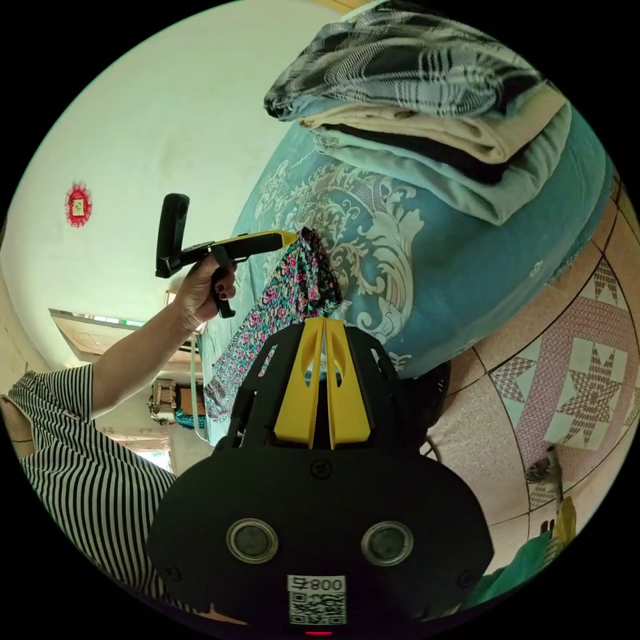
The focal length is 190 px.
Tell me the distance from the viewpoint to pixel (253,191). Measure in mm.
761 mm
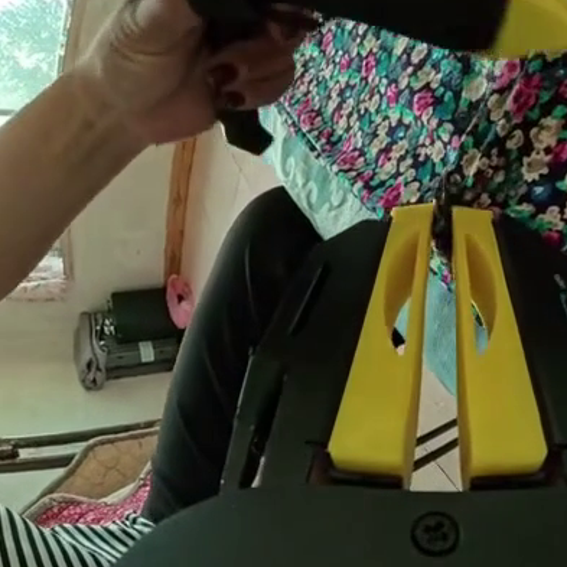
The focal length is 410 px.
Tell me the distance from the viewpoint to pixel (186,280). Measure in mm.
3681 mm
